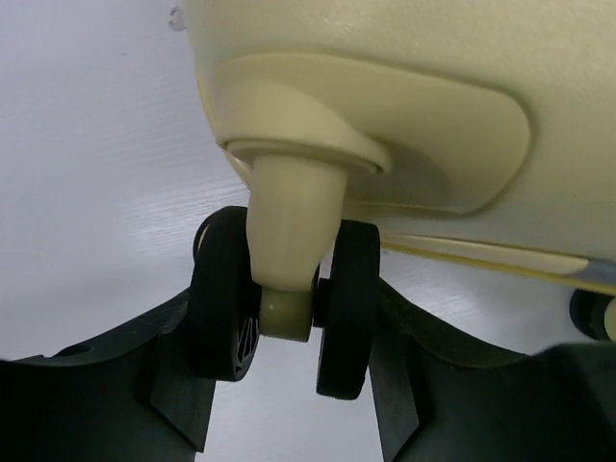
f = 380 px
<question>distance from camera to the twin black caster wheel at pixel (347, 307)?
[A] 0.14 m
[B] 0.07 m
[C] 0.05 m
[D] 0.10 m</question>
<answer>[D] 0.10 m</answer>
<question>Tell me which of point (572, 385) and point (112, 195) is more distant from the lens.
[A] point (572, 385)
[B] point (112, 195)</question>
<answer>[B] point (112, 195)</answer>
<question>Depth order question: does point (315, 139) come after point (89, 226) going away from the camera?
[A] Yes
[B] No</question>
<answer>[B] No</answer>
<question>For this image, determine the depth of point (154, 116).
[A] 0.17 m
[B] 0.27 m</question>
<answer>[B] 0.27 m</answer>
